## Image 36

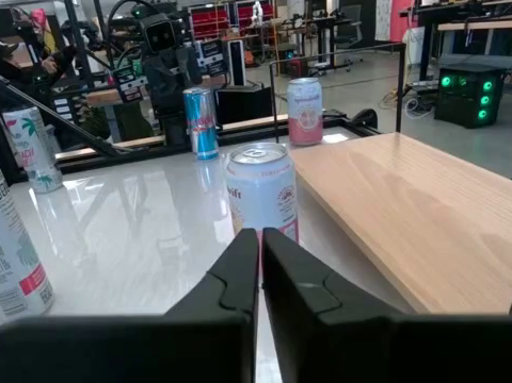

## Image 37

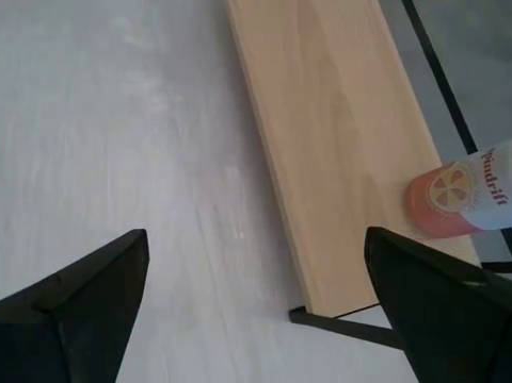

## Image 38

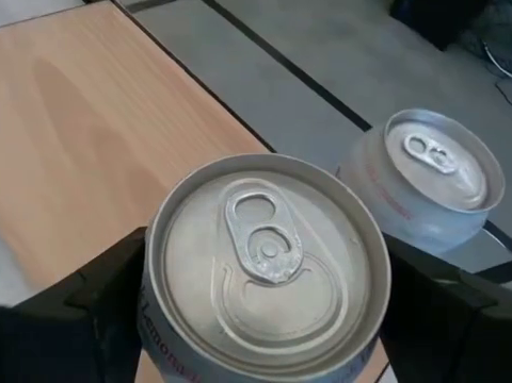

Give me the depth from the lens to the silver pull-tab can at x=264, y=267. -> 0.080 m.
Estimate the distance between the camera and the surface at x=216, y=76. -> 1.534 m.
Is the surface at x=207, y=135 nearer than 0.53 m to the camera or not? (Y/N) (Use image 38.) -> Y.
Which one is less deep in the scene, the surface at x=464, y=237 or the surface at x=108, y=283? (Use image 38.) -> The surface at x=108, y=283.
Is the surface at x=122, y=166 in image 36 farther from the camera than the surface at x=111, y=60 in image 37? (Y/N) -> Y.
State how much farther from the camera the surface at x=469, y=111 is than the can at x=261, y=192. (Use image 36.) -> 2.837 m.
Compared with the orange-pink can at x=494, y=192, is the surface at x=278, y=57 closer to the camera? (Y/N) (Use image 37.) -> N.
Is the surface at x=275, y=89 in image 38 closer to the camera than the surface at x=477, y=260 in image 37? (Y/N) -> N.
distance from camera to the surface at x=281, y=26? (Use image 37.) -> 0.370 m.
